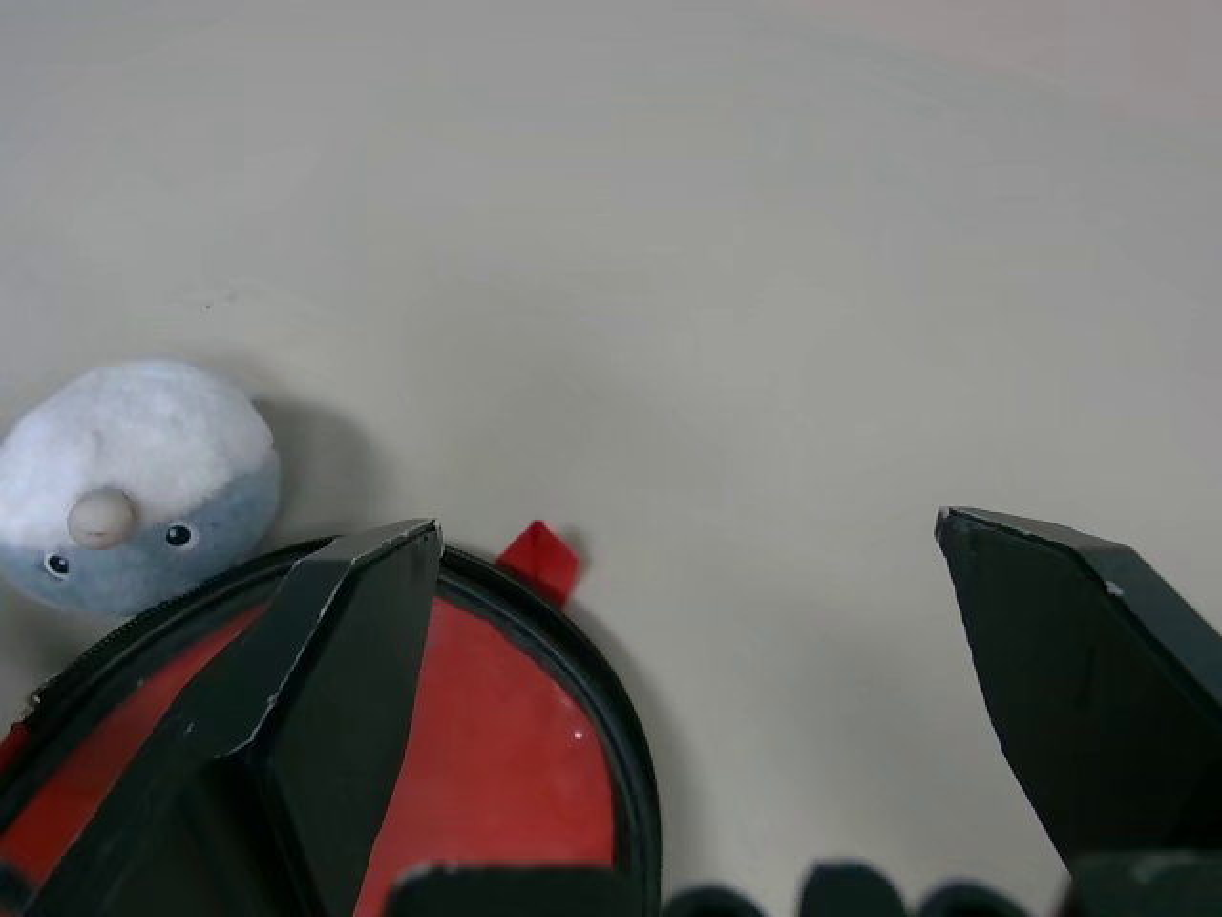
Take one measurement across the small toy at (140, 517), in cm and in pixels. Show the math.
Real size: about 7.7 cm
Endpoints: (140, 362), (140, 612)
Size in the image = 612 - 362 = 250 px
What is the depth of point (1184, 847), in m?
0.063
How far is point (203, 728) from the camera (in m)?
0.058
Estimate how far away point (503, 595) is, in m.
0.220
